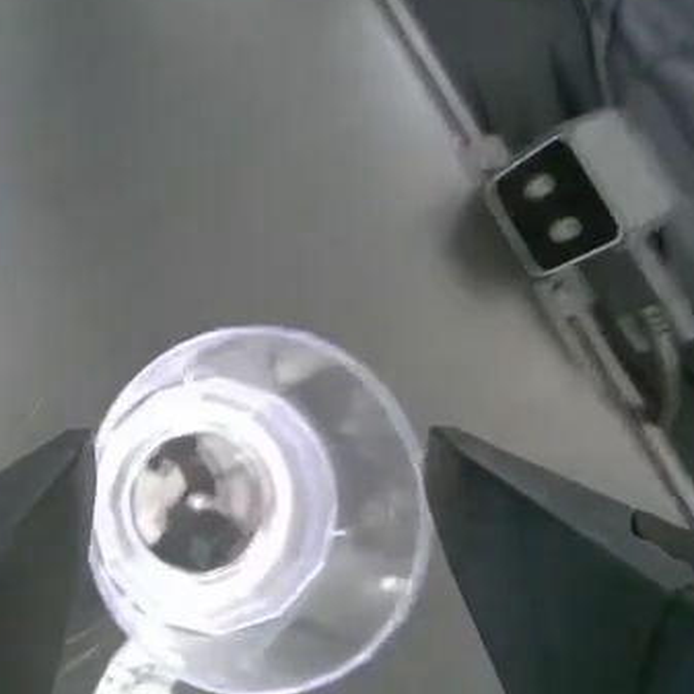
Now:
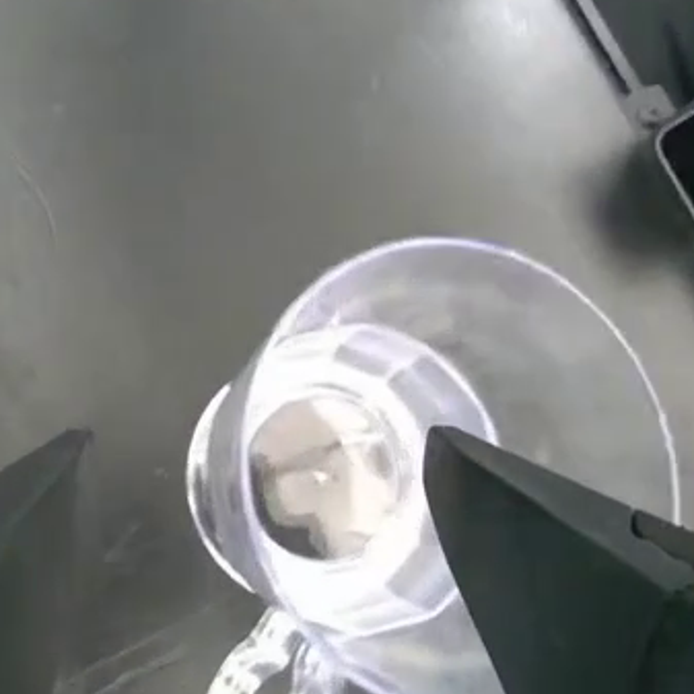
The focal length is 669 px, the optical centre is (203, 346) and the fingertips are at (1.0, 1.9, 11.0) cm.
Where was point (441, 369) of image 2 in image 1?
[286, 412]
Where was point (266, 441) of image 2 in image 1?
[148, 472]
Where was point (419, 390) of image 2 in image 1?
[275, 425]
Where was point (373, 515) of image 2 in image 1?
[245, 529]
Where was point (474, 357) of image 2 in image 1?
[314, 396]
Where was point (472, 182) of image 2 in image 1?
[340, 227]
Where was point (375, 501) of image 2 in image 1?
[246, 516]
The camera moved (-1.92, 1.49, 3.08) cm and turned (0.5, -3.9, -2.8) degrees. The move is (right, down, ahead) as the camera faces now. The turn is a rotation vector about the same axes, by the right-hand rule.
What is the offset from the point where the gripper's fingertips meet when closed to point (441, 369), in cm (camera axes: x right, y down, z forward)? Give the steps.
Match in image 1: (286, 412)
Lens distortion: small
Corrected for the turn = (286, 412) rotated by (-0.5, 3.9, 2.8) degrees = (329, 424)
Disparity in x = 329 - 441 = -112 px
Pixels from centre = 329 - 203 = 126 px
Depth = (focal length · move right - pixels from centre · move ahead) / disparity = (669 · (-1.92) - 126 · 3.08) / (-112) = (-1284.48 - 388.08) / (-112) = -1672.56 / (-112) = 14.9 cm
Right of the camera = (x - centre x) · depth / focal length = (441 - 203) · 14.9 / 669 = 5.3 cm
Down from the camera = (y - centre y) · depth / focal length = (369 - 346) · 14.9 / 669 = 0.5 cm
Offset = (right, down, depth) - fingertips = (5.3, 0.5, 14.9) - (1.0, 1.9, 11.0) = (4.3, -1.4, 3.9) cm
Would the fingertips close on that exact spot? no
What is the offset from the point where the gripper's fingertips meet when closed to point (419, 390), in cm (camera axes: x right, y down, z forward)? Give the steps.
Match in image 1: (275, 425)
Lens distortion: small
Corrected for the turn = (275, 425) rotated by (-0.5, 3.9, 2.8) degrees = (317, 436)
Disparity in x = 317 - 419 = -102 px
Pixels from centre = 317 - 203 = 114 px
Depth = (focal length · move right - pixels from centre · move ahead) / disparity = (669 · (-1.92) - 114 · 3.08) / (-102) = (-1284.48 - 351.12) / (-102) = -1635.6 / (-102) = 16.0 cm
Right of the camera = (x - centre x) · depth / focal length = (419 - 203) · 16.0 / 669 = 5.2 cm
Down from the camera = (y - centre y) · depth / focal length = (390 - 346) · 16.0 / 669 = 1.1 cm
Offset = (right, down, depth) - fingertips = (5.2, 1.1, 16.0) - (1.0, 1.9, 11.0) = (4.2, -0.8, 5.0) cm
Would the fingertips close on that exact spot? no
